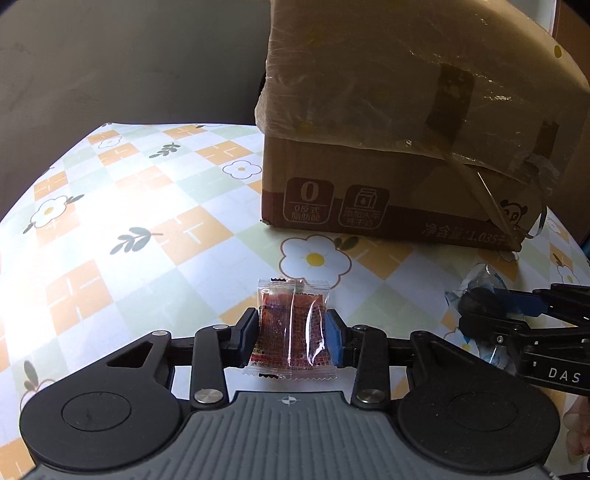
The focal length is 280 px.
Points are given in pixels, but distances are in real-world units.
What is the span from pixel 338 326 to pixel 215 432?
0.077 meters

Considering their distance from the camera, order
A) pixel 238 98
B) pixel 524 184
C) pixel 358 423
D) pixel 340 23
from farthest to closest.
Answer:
pixel 238 98 > pixel 524 184 > pixel 340 23 > pixel 358 423

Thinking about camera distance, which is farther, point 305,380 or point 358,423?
point 305,380

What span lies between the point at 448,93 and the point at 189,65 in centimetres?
114.5

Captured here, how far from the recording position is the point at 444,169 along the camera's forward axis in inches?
7.11

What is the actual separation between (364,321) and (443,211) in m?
0.119

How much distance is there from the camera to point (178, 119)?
102.9cm

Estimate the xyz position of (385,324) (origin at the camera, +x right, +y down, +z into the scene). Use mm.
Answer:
(64, 53, 178)

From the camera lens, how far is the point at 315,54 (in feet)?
0.430

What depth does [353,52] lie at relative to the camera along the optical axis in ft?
0.420

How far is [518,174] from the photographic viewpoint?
17.3 centimetres

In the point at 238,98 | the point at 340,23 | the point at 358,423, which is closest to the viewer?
the point at 358,423

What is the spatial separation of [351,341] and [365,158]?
12.8cm

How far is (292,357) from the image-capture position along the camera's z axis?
0.436ft

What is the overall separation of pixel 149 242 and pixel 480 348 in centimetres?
27.6

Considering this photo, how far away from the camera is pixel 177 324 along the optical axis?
6.33 inches

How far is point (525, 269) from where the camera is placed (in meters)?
0.233

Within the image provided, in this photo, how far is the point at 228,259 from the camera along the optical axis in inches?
8.03

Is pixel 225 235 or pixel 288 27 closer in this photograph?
pixel 288 27

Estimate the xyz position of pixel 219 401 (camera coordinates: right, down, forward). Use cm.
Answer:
(-1.8, 3.7, 5.8)

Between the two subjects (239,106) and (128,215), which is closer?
(128,215)

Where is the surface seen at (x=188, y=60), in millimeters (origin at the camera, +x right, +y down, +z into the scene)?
(-431, -772, 891)

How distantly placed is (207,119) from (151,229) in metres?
1.143
